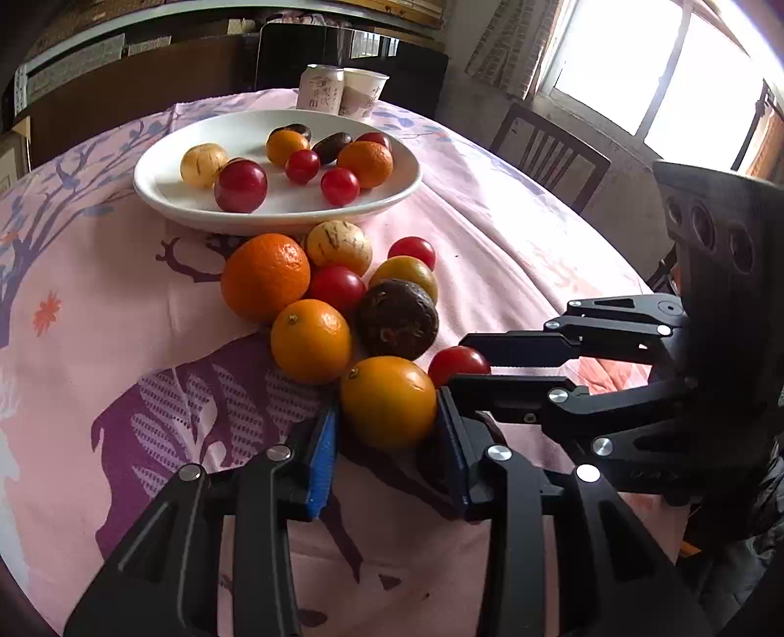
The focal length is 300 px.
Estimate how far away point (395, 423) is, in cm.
10.3
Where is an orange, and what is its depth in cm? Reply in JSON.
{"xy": [268, 273], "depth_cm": 12.0}
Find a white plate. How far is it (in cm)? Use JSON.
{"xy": [251, 127], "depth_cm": 26.9}
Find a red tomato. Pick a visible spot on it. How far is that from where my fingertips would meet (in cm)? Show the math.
Where the fingertips would meet: at (386, 401), depth ≈ 13.1 cm
Red tomato: at (412, 246), depth ≈ 18.2 cm
Ahead = object depth − fingertip depth = 18.2 − 13.1 = 5.1 cm
Right of the fingertips ≈ 1.6 cm
Down from the fingertips ≈ -8.2 cm
Total distance = √(ahead² + right² + down²) = √(5.1² + 1.6² + (-8.2)²) = 9.8 cm
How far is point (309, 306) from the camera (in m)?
0.119
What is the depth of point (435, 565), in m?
0.096
